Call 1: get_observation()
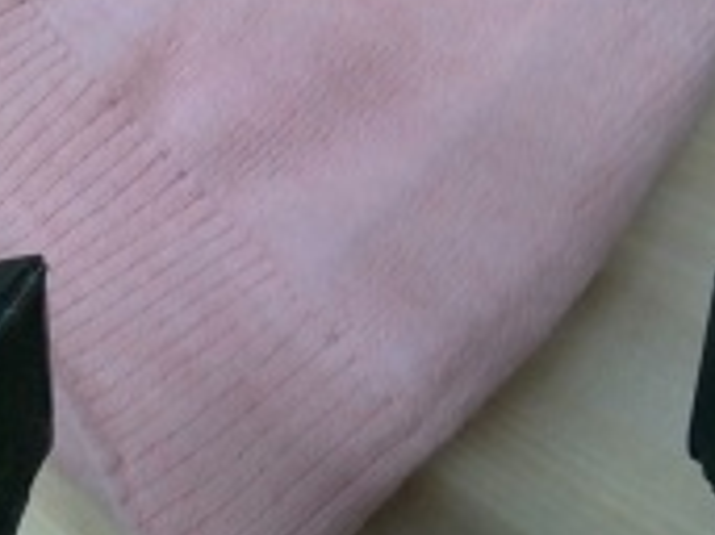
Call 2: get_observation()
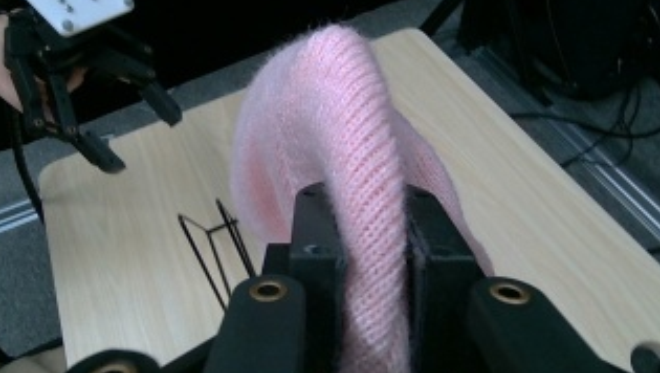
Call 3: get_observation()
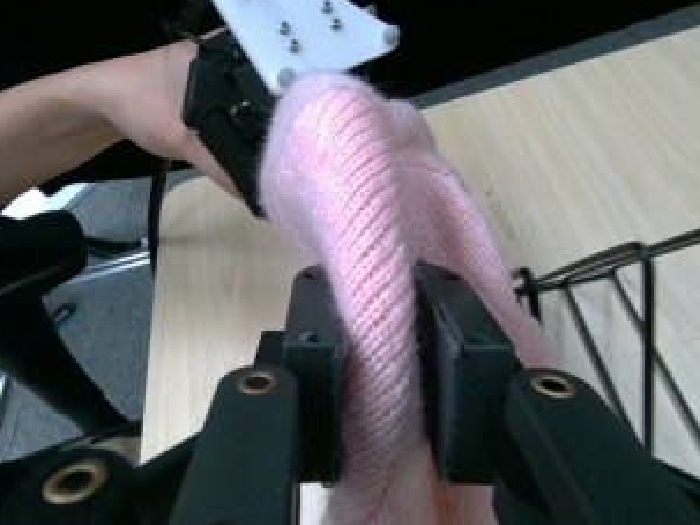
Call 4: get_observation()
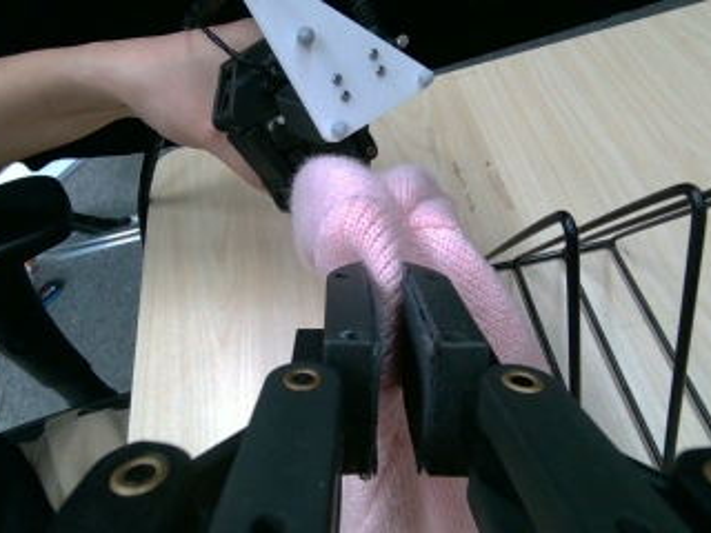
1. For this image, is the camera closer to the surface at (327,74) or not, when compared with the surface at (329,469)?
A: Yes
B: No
B
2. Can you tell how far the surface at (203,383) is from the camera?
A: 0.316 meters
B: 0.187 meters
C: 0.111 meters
A
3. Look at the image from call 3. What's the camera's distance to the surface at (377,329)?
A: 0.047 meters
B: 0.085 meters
B
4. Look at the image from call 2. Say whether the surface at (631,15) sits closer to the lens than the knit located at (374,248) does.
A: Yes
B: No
B
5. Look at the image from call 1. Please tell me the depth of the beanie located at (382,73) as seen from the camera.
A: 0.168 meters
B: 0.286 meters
A
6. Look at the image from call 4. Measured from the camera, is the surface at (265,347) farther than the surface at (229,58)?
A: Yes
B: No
A
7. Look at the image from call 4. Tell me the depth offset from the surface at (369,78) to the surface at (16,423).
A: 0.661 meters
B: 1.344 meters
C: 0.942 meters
C
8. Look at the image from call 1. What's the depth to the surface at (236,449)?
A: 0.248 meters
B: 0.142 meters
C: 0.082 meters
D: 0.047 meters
B
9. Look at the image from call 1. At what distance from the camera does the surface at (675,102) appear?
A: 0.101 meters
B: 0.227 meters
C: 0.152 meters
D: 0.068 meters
C
